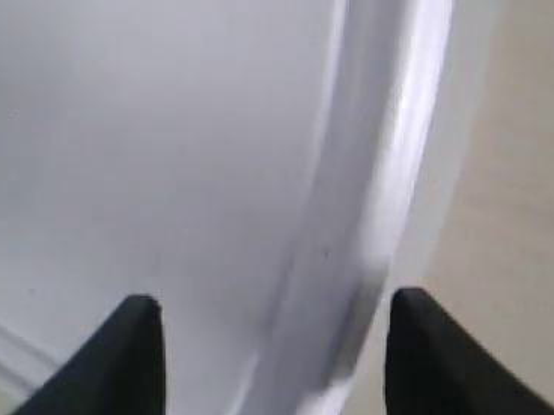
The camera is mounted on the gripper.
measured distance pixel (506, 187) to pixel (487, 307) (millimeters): 29
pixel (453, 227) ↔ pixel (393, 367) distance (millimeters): 73
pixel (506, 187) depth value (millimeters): 171
